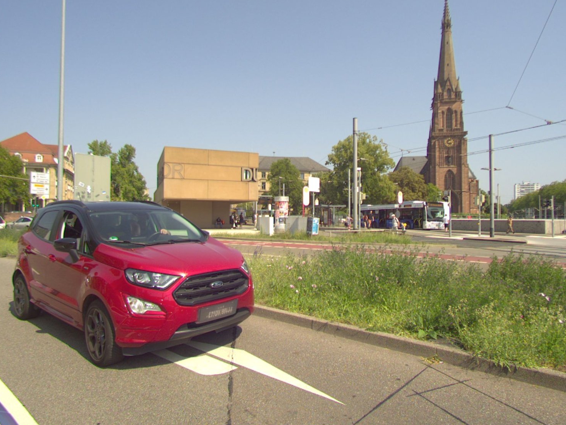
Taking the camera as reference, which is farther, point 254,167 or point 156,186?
point 156,186

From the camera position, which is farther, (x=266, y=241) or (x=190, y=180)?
(x=190, y=180)

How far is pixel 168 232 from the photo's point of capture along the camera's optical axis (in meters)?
5.25

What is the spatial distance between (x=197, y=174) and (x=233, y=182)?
3.58 m

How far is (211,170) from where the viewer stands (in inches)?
1444

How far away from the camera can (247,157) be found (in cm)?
3802

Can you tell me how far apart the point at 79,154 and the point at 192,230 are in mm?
9002

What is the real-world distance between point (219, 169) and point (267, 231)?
15.0 meters

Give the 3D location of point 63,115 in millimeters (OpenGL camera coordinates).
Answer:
(-8070, 3448, -14027)

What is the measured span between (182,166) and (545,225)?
114 feet

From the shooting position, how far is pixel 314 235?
2049cm

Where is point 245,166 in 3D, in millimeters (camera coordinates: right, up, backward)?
(-3762, 4396, -37911)

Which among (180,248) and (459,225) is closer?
(180,248)

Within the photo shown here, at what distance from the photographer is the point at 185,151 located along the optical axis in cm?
3579

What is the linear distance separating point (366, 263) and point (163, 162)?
31856mm

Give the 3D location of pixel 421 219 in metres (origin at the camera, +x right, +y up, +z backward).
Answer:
(13.75, -0.61, -37.96)

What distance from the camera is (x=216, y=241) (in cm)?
468

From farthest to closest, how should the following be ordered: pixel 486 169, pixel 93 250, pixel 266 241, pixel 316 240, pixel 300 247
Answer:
1. pixel 486 169
2. pixel 266 241
3. pixel 316 240
4. pixel 300 247
5. pixel 93 250

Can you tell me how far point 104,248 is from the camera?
3834 mm

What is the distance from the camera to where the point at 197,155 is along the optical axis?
36232 millimetres

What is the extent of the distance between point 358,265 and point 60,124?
12.3m

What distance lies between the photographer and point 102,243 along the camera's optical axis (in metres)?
3.90

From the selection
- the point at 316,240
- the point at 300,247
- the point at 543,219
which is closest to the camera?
the point at 300,247
